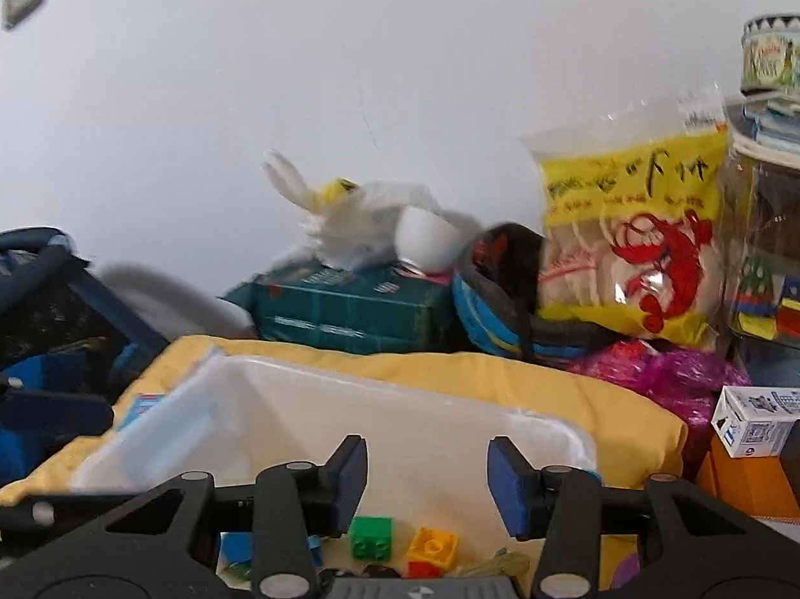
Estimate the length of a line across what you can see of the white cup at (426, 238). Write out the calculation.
Actual size ≈ 8.3 cm
Opposite edges: (408, 267), (441, 216)
Size in pixels = √((441 − 408)² + (267 − 216)²) = 61 px
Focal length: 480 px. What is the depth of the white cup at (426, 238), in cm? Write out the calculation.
Depth = focal length × actual size / size in pixels = 480 × 8.3 / 61 = 65.3 cm
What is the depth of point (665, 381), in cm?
44.7
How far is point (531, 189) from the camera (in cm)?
64.1
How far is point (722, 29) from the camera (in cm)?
40.1
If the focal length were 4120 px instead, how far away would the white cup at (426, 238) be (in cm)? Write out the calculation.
Depth = focal length × actual size / size in pixels = 4120 × 8.3 / 61 = 560.6 cm
